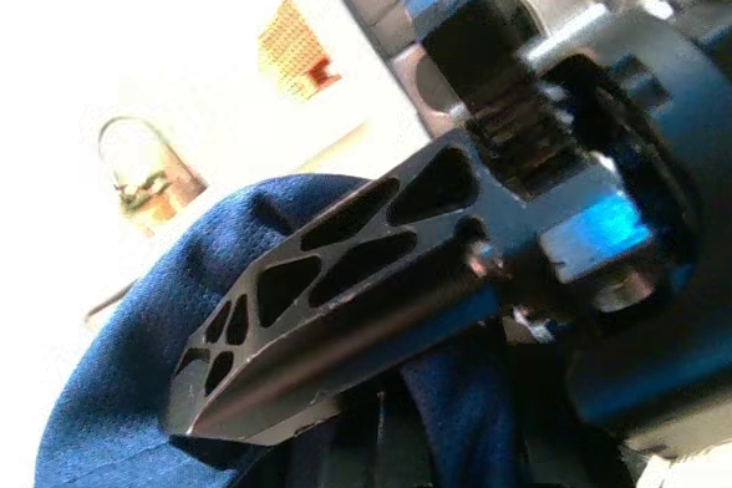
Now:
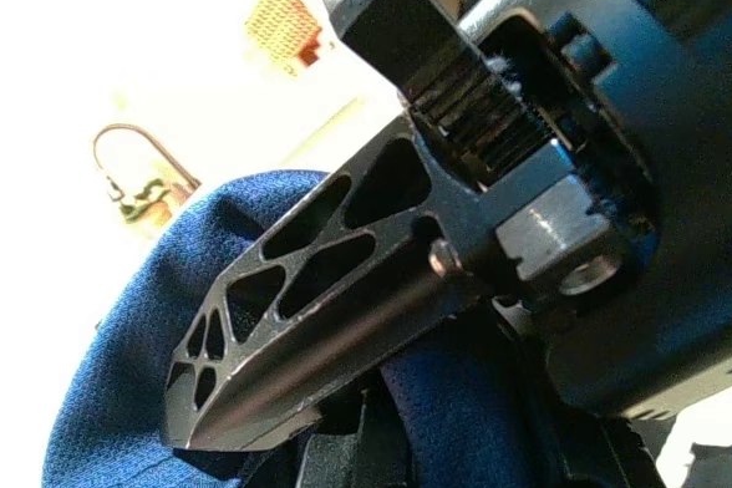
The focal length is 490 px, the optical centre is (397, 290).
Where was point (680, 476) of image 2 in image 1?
out of view
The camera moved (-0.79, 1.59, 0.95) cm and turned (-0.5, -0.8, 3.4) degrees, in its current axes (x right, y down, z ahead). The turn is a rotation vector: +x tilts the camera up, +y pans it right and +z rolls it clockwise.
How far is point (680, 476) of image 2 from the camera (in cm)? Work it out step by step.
In image 1: out of view, so can't triangulate
Depth ≈ 41.2 cm
